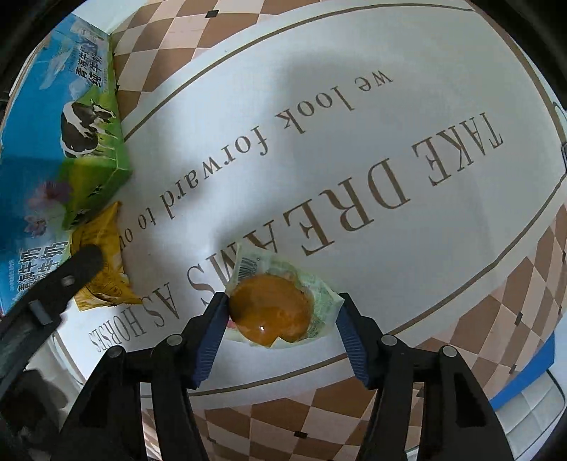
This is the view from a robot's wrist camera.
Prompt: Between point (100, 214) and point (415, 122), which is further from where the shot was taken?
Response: point (100, 214)

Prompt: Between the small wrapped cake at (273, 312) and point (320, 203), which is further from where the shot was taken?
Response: point (320, 203)

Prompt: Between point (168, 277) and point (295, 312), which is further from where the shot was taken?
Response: point (168, 277)

